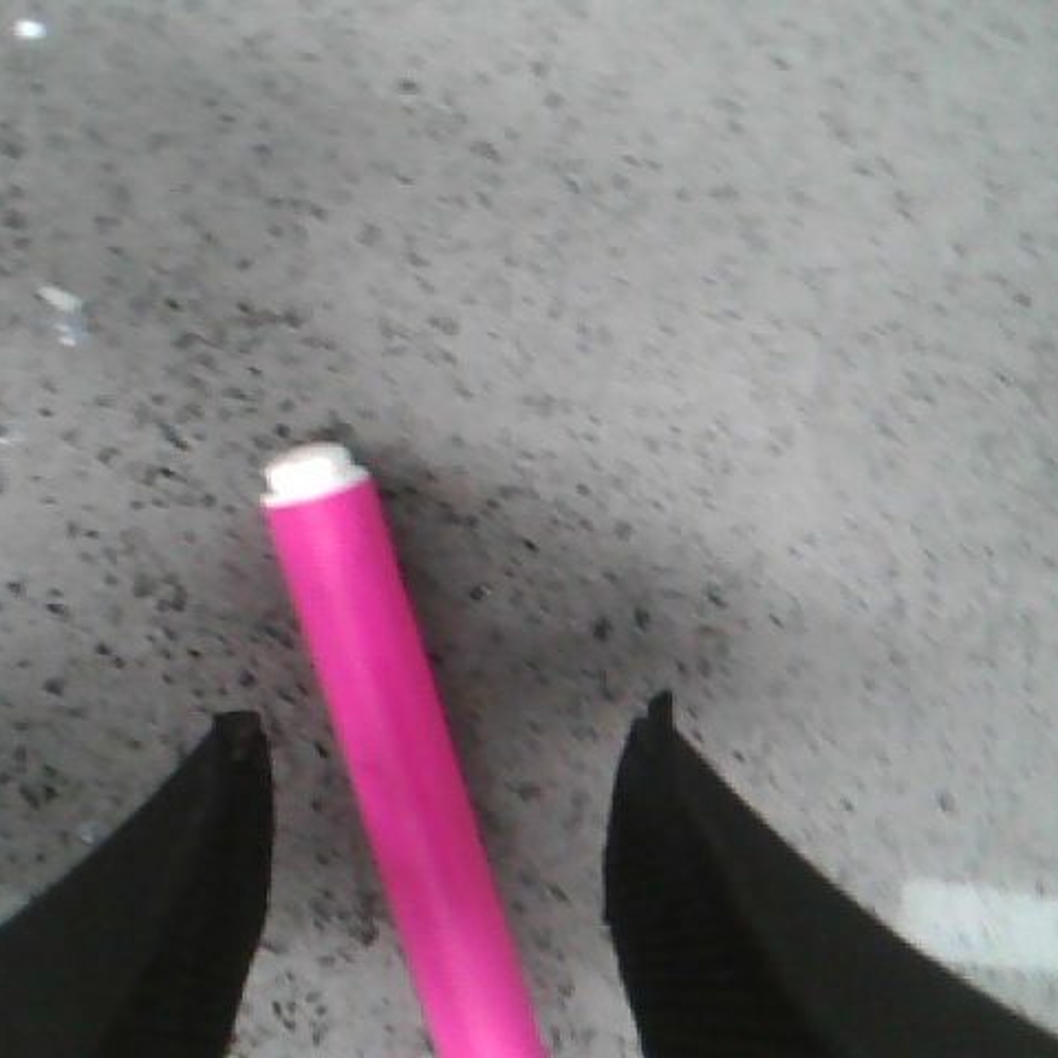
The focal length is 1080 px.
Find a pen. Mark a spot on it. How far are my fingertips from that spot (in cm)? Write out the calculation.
Where the fingertips would meet: pixel (449, 794), depth ~ 11.6 cm
Pen: pixel (384, 726), depth ~ 15.3 cm
Forward = object depth - fingertip depth = 15.3 - 11.6 = 3.7 cm
Right of the fingertips ~ -0.9 cm
Down from the fingertips ~ 0.1 cm
Straight-line distance = sqrt(forward**2 + right**2 + down**2) = sqrt(3.7**2 + (-0.9)**2 + 0.1**2) = 3.8 cm
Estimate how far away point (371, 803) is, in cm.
15.6
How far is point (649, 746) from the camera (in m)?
0.107
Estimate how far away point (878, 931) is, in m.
0.078
